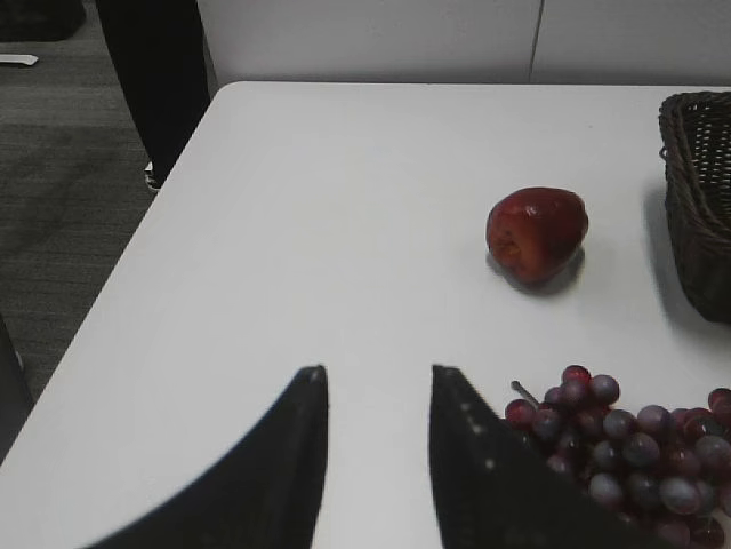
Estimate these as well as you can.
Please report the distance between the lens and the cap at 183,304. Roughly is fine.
not visible
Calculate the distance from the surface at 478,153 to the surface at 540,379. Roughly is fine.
approx. 25 cm
